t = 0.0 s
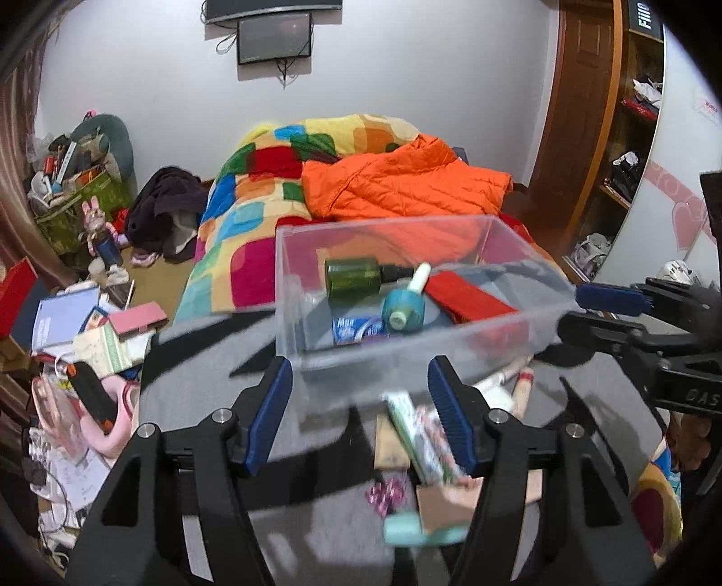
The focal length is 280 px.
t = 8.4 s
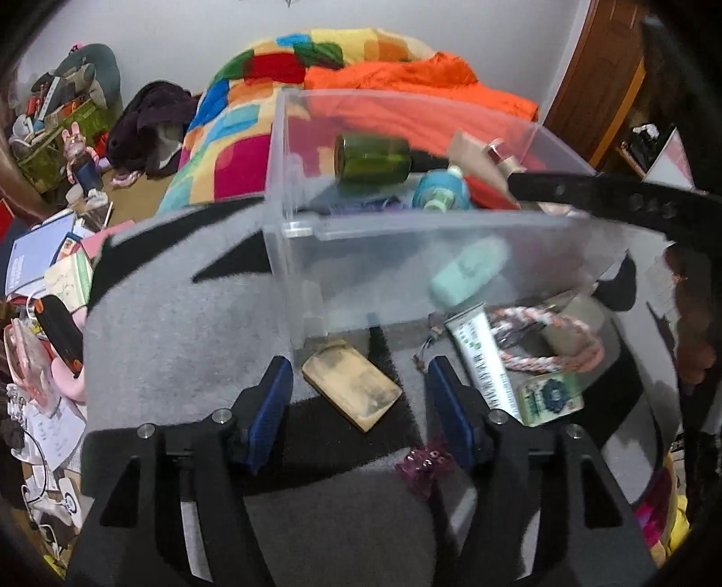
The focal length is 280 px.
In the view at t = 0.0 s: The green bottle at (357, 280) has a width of 0.04 meters.
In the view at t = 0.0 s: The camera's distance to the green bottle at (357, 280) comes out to 0.27 meters.
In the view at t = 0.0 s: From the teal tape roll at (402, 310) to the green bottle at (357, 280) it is 0.06 meters.
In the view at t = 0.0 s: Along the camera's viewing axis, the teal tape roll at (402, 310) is 0.24 meters out.
